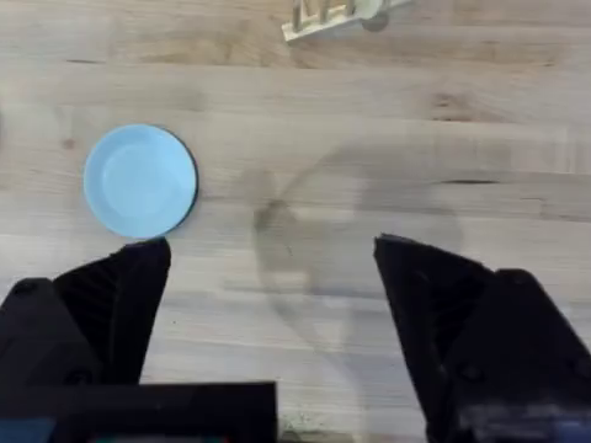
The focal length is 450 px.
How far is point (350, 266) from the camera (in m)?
0.451
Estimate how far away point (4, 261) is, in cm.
47.5
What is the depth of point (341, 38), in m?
0.438
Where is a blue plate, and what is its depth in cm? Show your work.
Location: (138, 174)
Opposite edges: (84, 181), (196, 181)
Size in the image = 196 - 84 = 112 px
Actual size ≈ 11.6 cm
Distance = focal length * actual size / size in the image = 450 * 11.6 / 112 = 46.6 cm
